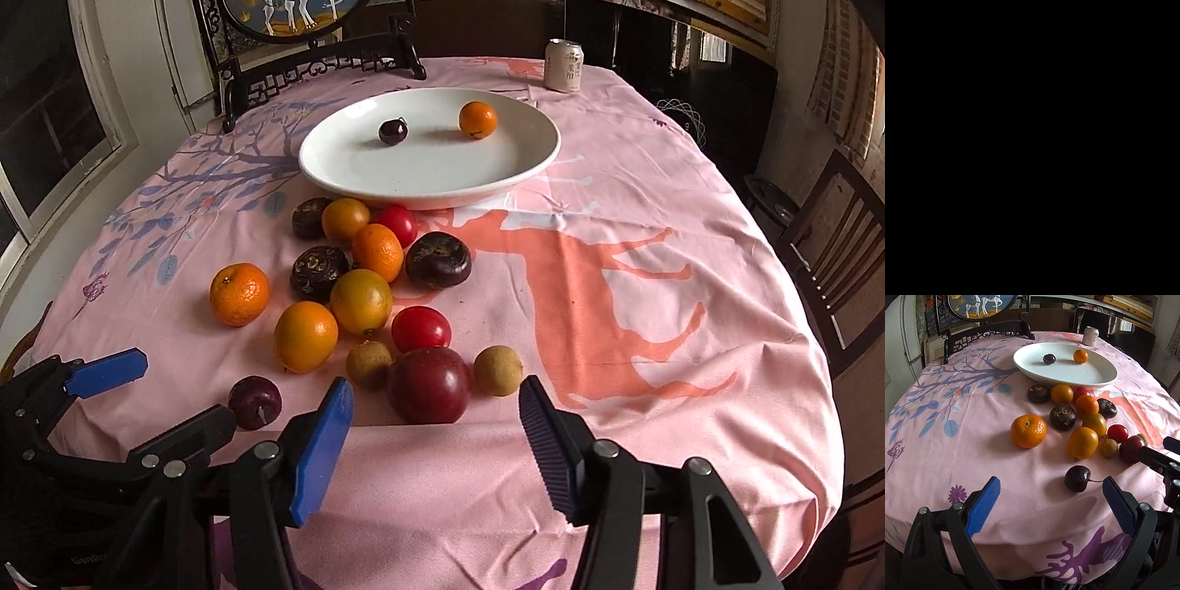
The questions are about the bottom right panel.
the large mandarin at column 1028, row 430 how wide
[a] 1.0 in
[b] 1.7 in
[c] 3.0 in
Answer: [b] 1.7 in
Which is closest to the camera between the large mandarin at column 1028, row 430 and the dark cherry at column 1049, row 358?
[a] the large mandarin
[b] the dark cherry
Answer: [a] the large mandarin
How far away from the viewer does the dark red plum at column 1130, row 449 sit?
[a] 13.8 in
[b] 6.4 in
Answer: [b] 6.4 in
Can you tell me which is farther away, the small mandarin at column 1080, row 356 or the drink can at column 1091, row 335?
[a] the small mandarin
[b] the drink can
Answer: [b] the drink can
